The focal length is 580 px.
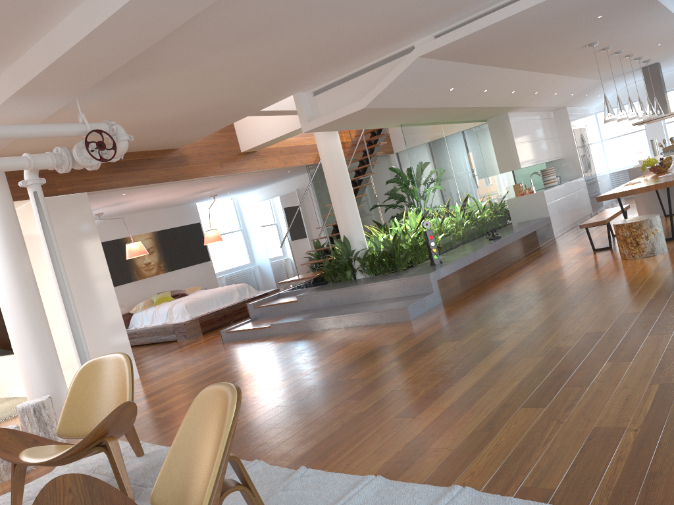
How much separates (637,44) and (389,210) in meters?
5.29

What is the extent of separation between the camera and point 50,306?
6.64 meters

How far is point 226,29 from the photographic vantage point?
411cm

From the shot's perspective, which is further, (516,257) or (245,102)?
(516,257)

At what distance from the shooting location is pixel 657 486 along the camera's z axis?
2075mm

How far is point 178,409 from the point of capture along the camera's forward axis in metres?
4.93

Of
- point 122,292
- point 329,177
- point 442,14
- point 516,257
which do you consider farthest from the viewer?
point 122,292

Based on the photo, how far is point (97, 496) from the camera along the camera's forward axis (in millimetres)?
2185

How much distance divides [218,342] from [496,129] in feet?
19.6

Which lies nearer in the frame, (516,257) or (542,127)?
(516,257)

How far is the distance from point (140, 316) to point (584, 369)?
8.47m

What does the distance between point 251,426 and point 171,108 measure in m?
3.36

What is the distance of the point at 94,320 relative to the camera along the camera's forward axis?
21.7 ft

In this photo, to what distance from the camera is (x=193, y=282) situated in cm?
1212

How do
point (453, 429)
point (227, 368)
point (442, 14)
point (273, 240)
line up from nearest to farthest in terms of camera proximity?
point (453, 429) → point (442, 14) → point (227, 368) → point (273, 240)

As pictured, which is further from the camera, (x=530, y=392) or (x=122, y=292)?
(x=122, y=292)

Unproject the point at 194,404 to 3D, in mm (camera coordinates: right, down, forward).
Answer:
(-537, 575, 2202)

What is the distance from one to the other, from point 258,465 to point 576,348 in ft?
7.06

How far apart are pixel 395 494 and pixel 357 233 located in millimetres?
5598

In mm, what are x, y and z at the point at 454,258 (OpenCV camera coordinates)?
(1483, 79, 7368)

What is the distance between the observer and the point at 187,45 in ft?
13.8

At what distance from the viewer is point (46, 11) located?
11.1 ft

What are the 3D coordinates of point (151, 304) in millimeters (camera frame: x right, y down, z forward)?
(-3339, 928, 10481)
